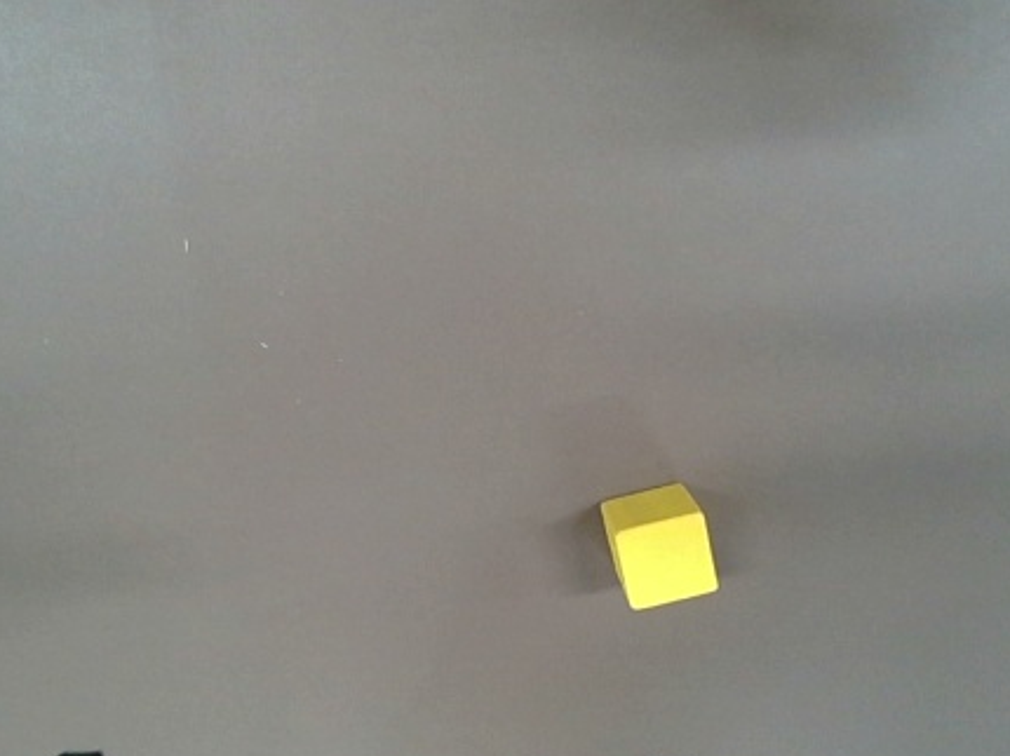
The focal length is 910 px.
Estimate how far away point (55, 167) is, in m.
0.477
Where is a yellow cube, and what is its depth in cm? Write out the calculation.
Pixel: (658, 529)
Endpoints: (647, 492), (674, 599)
Size in pixels = sqrt((674 - 647)**2 + (599 - 492)**2) = 110 px
Real size ~ 6.1 cm
Distance from the camera = focal length * real size / size in pixels = 910 * 6.1 / 110 = 50.5 cm
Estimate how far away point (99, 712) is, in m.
0.579
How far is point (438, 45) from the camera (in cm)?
45.8
